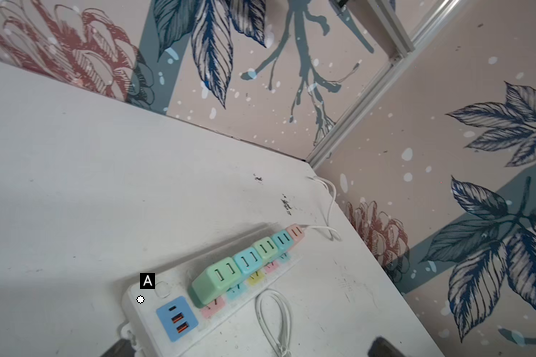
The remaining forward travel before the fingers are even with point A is 4.6 inches.
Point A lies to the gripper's left.
